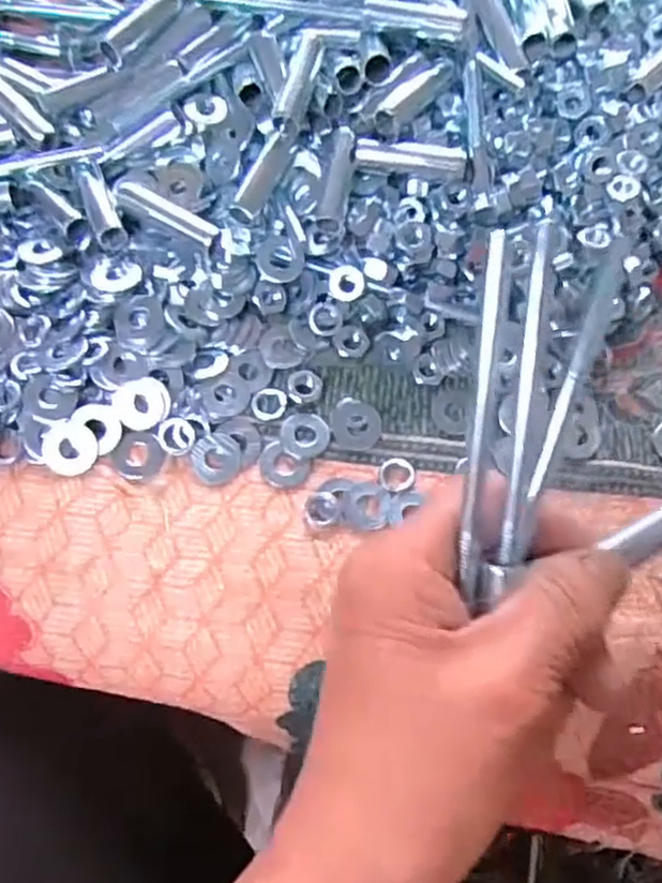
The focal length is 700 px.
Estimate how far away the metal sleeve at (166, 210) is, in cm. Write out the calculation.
Endpoints: (114, 187), (215, 241)
Real span ≈ 4.5 cm
Span in pixels = √((215 − 114)² + (241 − 187)²) = 115 px
Distance = focal length × real span / span in pixels = 700 × 4.5 / 115 = 27.4 cm
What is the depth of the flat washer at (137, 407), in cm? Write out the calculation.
Endpoints: (118, 417), (168, 391)
Real span ≈ 2.1 cm
Span in pixels = √((168 − 118)² + (417 − 391)²) = 56 px
Distance = focal length × real span / span in pixels = 700 × 2.1 / 56 = 26.2 cm
